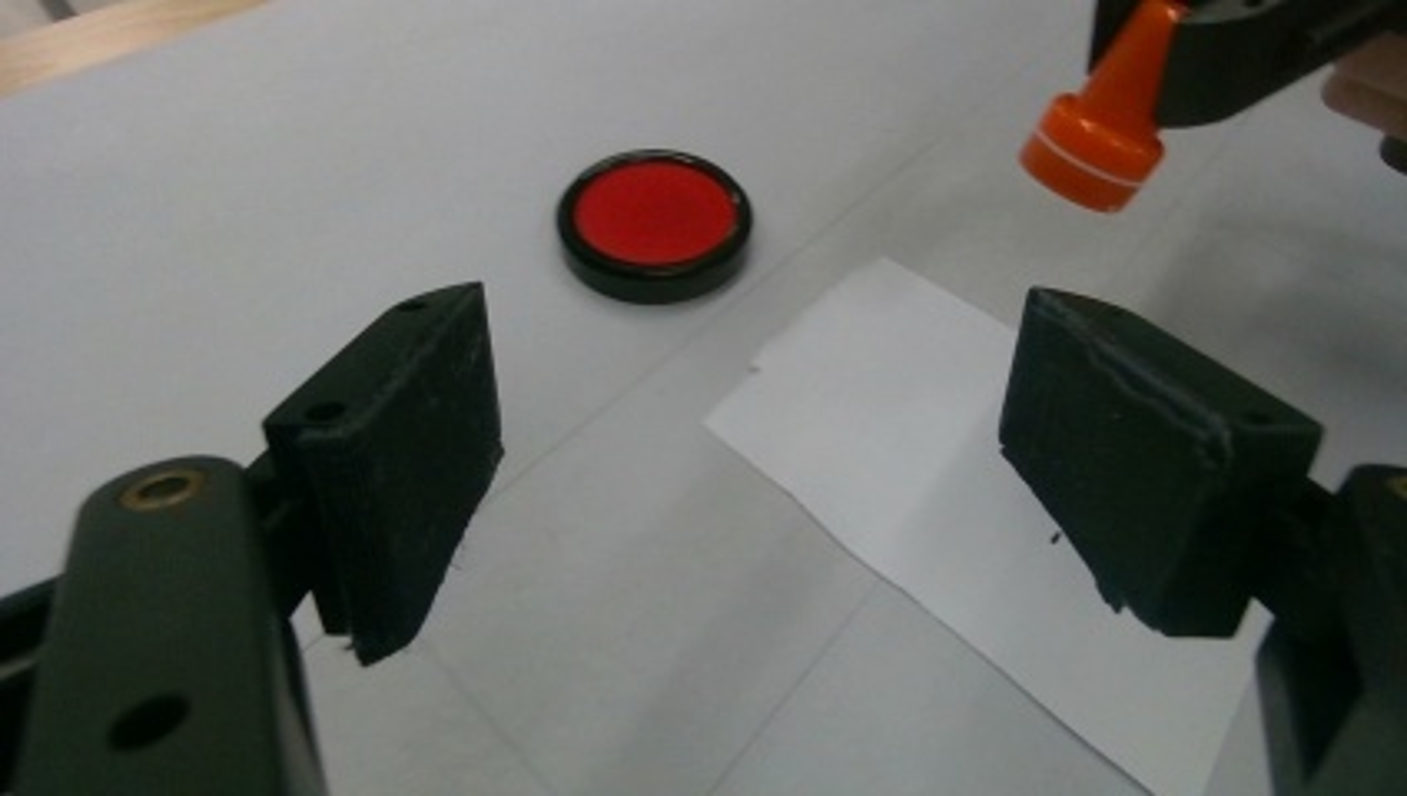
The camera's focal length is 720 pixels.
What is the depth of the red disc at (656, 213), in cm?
25.2
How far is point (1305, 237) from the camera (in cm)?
27.8
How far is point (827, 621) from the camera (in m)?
0.182
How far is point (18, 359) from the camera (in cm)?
22.0
